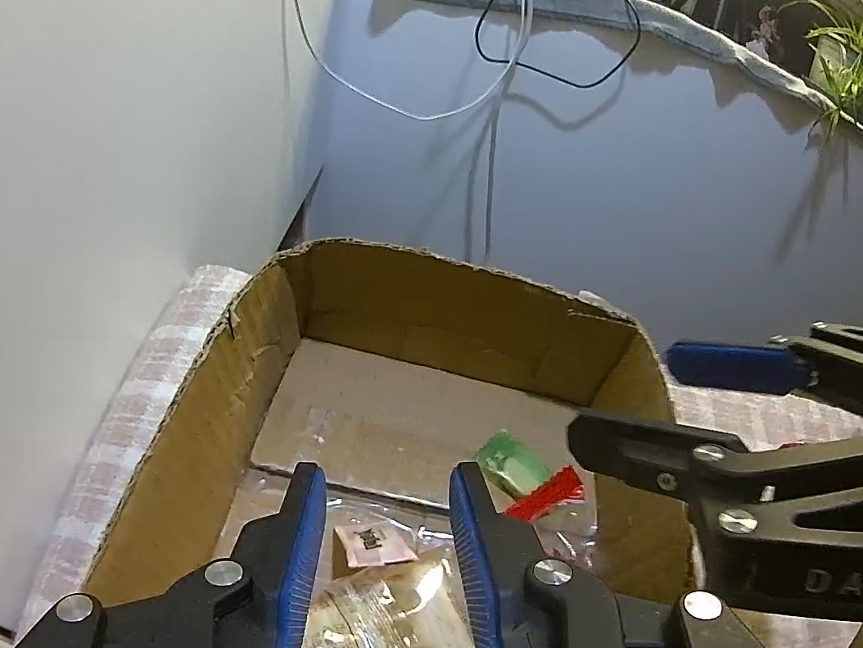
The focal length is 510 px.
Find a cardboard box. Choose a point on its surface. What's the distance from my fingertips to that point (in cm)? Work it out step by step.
Where the fingertips would meet: at (388, 478), depth ≈ 13.1 cm
Cardboard box: at (377, 363), depth ≈ 25.0 cm
Ahead = object depth - fingertip depth = 25.0 - 13.1 = 11.9 cm
Right of the fingertips ≈ -0.6 cm
Down from the fingertips ≈ -2.7 cm
Total distance = √(ahead² + right² + down²) = √(11.9² + (-0.6)² + (-2.7)²) = 12.2 cm
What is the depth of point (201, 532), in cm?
16.5
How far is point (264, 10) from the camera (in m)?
0.29
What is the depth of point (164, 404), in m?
0.22
